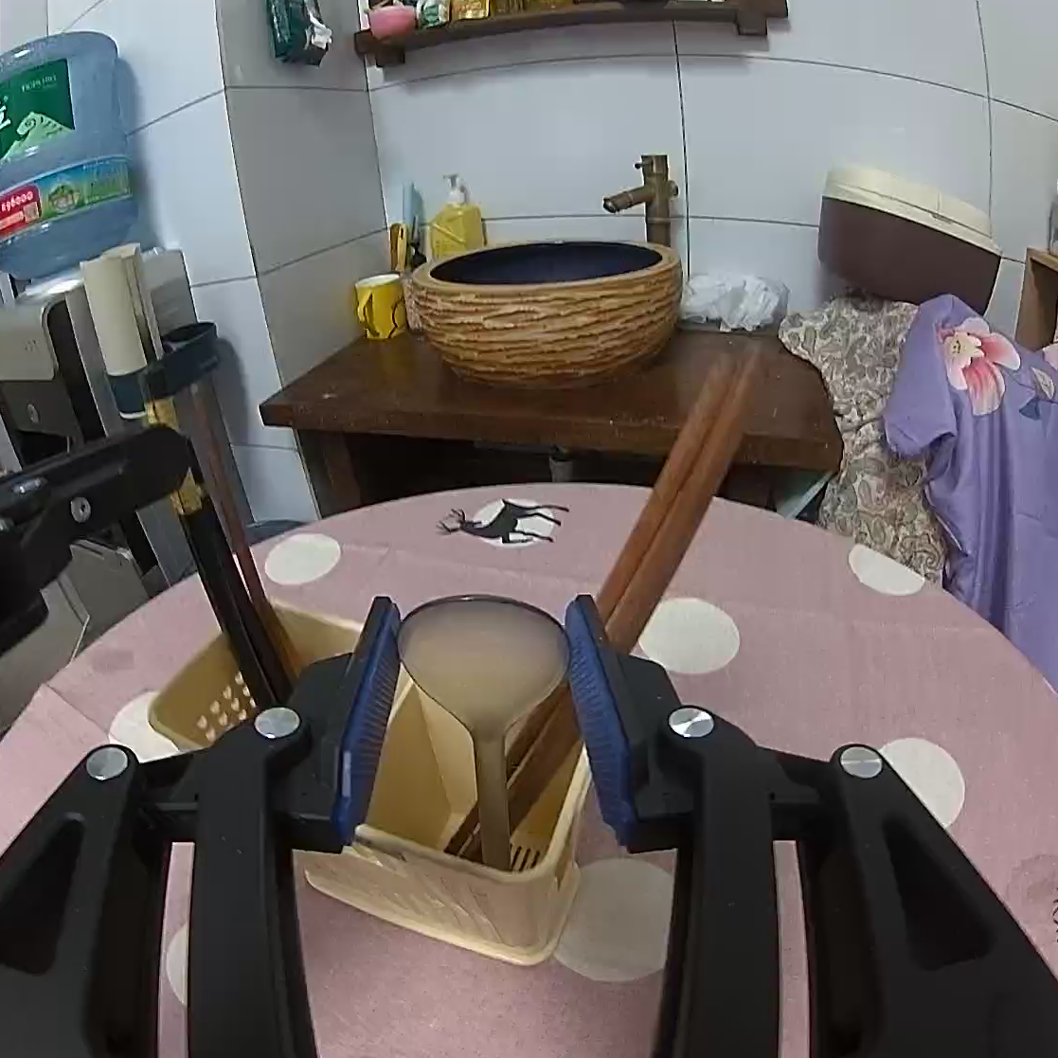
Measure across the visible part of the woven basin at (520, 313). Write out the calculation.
Real size ≈ 33.7 cm
Edges: (419, 313), (676, 313)
Size in the image = 676 − 419 = 257 px
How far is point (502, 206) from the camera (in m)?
1.017
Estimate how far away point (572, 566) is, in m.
0.445
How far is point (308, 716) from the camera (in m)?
0.081
